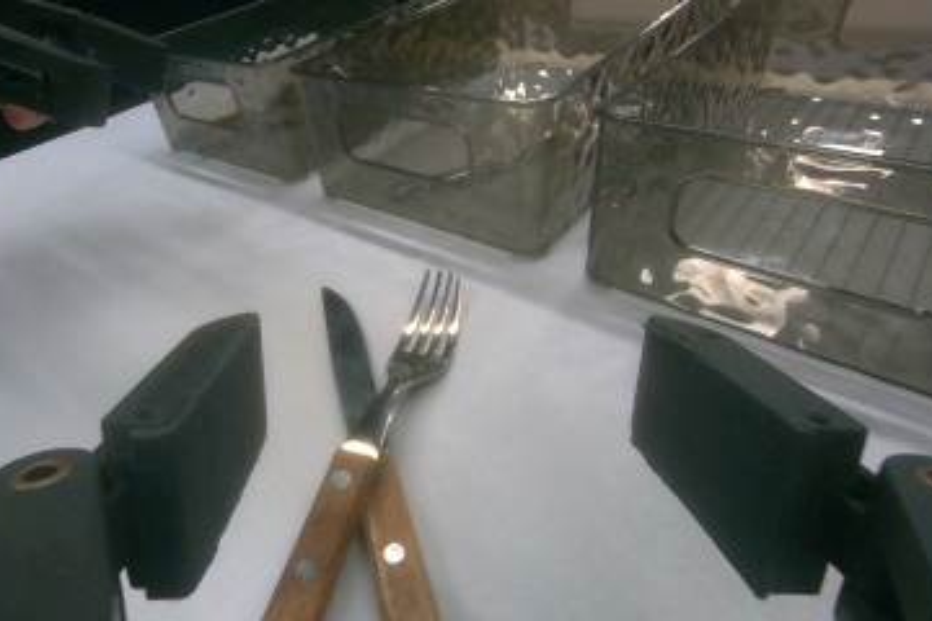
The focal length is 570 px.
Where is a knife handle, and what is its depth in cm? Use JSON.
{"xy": [389, 552], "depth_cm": 15.4}
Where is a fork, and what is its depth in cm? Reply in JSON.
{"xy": [420, 360], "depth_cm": 22.6}
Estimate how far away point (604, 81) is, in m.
0.256
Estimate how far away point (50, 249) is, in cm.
34.0
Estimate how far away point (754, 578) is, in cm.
7.2
